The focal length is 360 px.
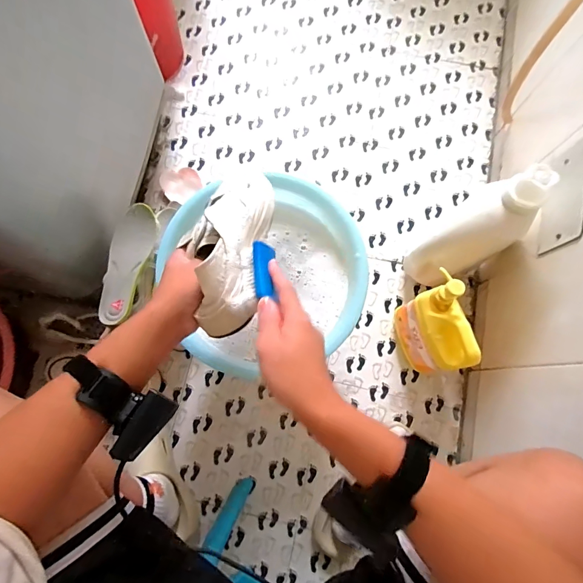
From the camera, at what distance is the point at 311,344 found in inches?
13.45

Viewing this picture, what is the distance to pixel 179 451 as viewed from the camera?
76.8 cm

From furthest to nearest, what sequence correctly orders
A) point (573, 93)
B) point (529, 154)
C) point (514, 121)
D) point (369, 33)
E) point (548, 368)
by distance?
point (369, 33) > point (514, 121) > point (529, 154) > point (573, 93) > point (548, 368)

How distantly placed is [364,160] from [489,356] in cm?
55.3

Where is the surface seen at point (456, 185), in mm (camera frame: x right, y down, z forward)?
(409, -264, 940)

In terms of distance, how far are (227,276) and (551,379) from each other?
0.542 m

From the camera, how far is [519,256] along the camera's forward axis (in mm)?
732

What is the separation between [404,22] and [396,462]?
119.1cm

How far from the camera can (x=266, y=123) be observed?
38.37 inches

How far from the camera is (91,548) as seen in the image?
352 mm

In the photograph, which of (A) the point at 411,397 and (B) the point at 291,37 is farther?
(B) the point at 291,37

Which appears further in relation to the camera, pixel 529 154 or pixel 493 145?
pixel 493 145

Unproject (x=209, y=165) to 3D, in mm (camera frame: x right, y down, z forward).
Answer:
(-216, -327, 951)

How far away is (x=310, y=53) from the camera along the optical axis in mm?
1023

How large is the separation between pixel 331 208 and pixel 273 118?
0.465 m

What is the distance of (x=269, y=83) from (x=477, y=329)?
2.715ft

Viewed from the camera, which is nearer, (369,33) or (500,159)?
(500,159)

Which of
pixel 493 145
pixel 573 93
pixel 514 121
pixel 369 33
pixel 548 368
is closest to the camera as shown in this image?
pixel 548 368

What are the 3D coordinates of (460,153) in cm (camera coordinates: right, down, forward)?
(42.9, -35.0, 95.9)

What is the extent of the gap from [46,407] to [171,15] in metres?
0.967

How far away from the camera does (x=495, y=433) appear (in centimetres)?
69.9

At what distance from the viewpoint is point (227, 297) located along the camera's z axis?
0.394m

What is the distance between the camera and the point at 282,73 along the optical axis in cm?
101.0
